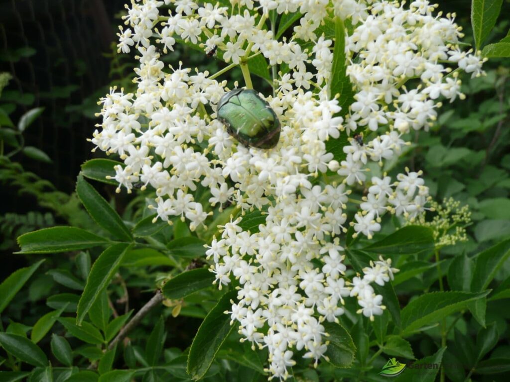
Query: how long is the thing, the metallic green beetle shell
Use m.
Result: Based on the photo, the length of the metallic green beetle shell is estimated at 0.017 meters.
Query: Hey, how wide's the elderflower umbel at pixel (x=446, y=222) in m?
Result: Measured across, the elderflower umbel at pixel (x=446, y=222) comes to 0.022 meters.
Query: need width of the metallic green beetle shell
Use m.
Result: The physical width of the metallic green beetle shell comes out to 0.012 meters.
